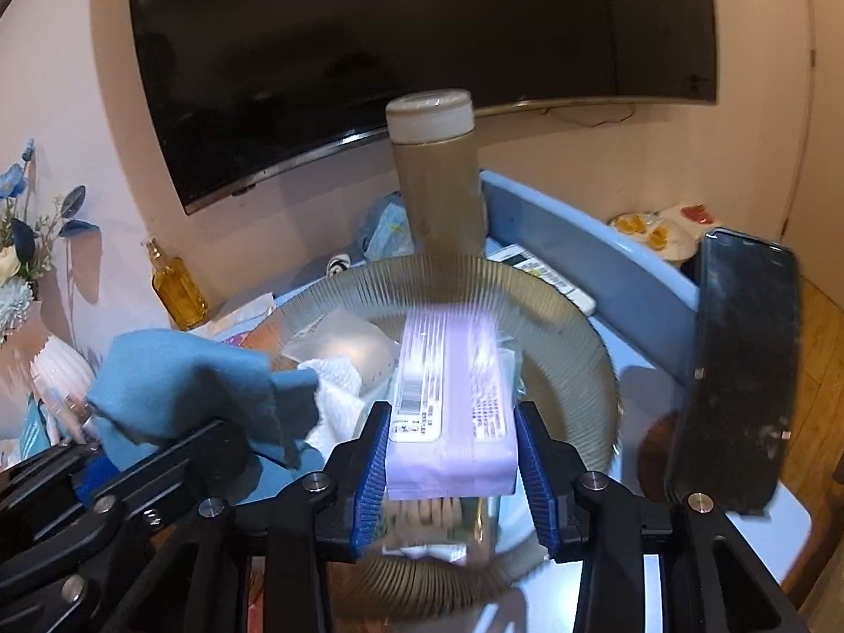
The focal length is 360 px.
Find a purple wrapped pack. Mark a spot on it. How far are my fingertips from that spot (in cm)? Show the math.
Where the fingertips would meet: at (453, 417), depth ≈ 12.9 cm
Purple wrapped pack: at (452, 372), depth ≈ 11.9 cm
Ahead = object depth − fingertip depth = 11.9 − 12.9 = -1.0 cm
Right of the fingertips ≈ 0.0 cm
Down from the fingertips ≈ -1.8 cm
Total distance = √(ahead² + right² + down²) = √((-1.0)² + 0.0² + (-1.8)²) = 2.1 cm
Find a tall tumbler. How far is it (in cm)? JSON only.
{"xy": [438, 177], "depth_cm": 27.9}
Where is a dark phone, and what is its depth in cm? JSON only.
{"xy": [735, 372], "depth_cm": 15.8}
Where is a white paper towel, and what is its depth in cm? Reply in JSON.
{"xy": [341, 379], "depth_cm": 21.7}
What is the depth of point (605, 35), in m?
0.367
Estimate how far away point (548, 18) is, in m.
0.326
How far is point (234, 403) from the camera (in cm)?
8.3
